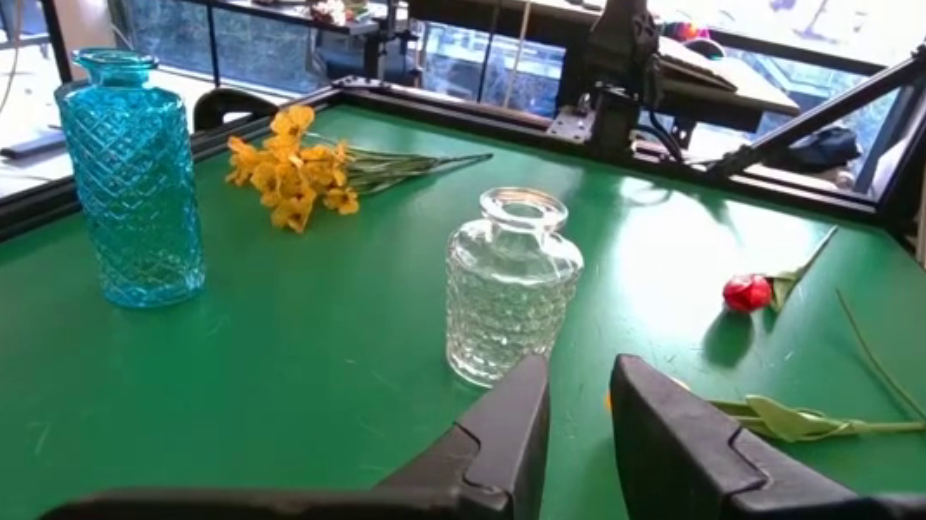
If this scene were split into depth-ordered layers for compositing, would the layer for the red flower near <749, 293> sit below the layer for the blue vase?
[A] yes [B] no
[A] yes
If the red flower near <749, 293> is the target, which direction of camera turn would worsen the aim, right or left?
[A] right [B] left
[B] left
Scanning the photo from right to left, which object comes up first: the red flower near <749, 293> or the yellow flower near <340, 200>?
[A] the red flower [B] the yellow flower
[A] the red flower
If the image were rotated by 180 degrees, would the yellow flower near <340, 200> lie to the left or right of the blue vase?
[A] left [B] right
[A] left
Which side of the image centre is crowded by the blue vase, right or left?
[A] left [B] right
[A] left
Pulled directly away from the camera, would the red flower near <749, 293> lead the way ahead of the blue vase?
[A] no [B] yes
[B] yes
